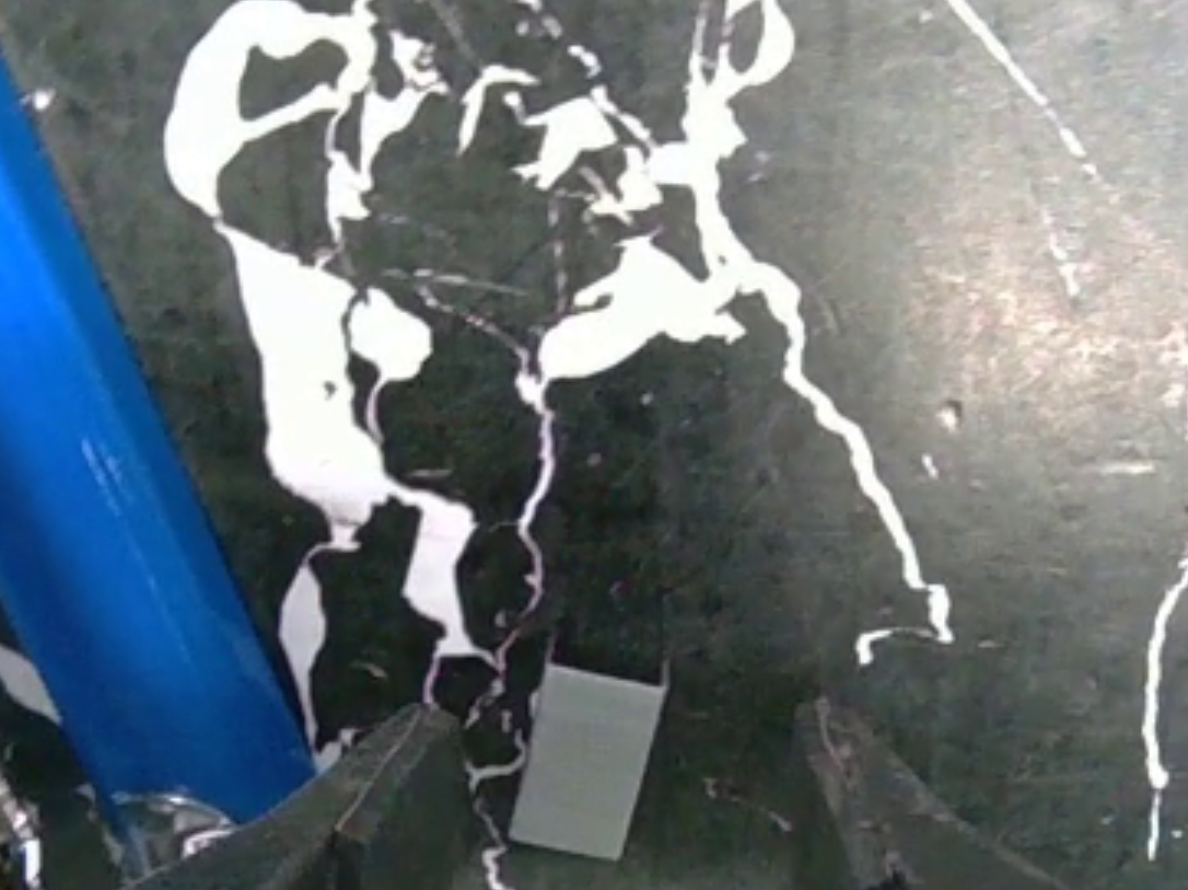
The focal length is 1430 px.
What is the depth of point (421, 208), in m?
0.13
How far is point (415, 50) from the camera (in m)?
0.12
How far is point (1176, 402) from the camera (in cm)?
13.8
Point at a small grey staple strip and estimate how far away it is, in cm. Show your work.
Location: (589, 760)
Edge pixels: (528, 752), (644, 773)
Size in pixels = sqrt((644 - 528)^2 + (773 - 752)^2) = 118 px
Physical size ≈ 1.3 cm
Distance = focal length * physical size / size in pixels = 1430 * 1.3 / 118 = 15.8 cm
